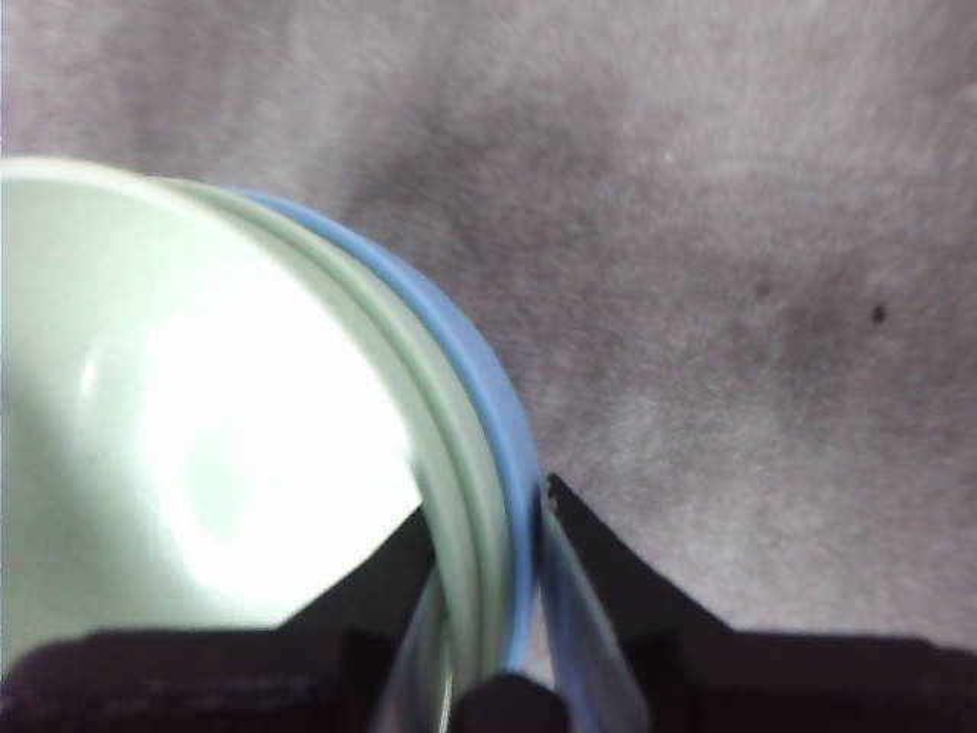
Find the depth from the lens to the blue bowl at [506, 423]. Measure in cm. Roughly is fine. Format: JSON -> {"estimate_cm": 12}
